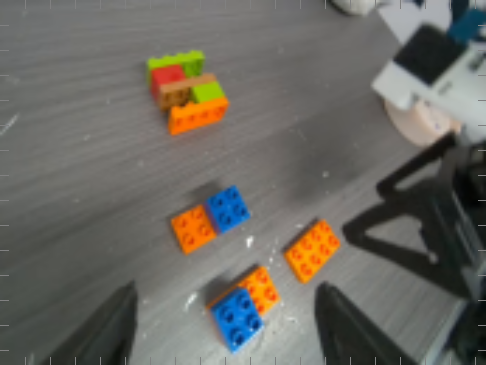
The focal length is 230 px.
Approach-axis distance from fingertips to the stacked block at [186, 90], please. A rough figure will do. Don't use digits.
Twenty centimetres.
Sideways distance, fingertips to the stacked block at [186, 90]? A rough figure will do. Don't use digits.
Four centimetres to the left.
